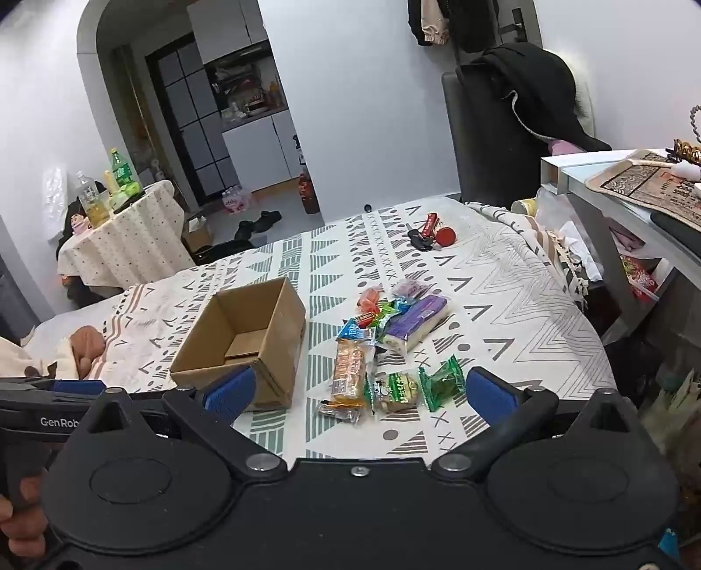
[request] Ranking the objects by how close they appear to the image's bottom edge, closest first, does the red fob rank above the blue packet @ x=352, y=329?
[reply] no
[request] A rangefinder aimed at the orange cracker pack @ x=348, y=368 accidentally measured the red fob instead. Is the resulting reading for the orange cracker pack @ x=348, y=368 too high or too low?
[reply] too high
